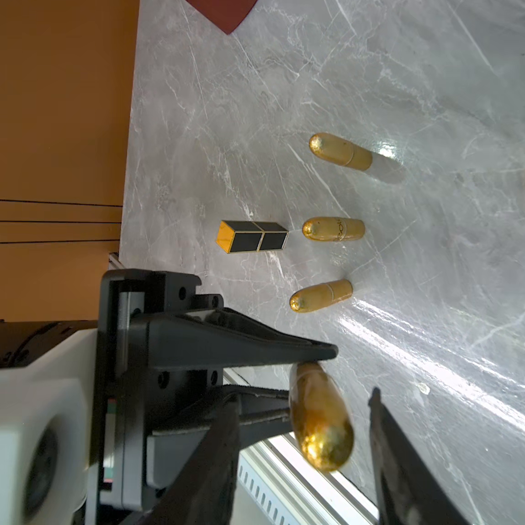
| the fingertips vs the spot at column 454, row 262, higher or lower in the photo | lower |
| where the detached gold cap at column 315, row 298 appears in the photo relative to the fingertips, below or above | above |
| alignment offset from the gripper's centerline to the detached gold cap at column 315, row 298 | right by 7 mm; down by 58 mm |
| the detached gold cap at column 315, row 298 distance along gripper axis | 142 mm |
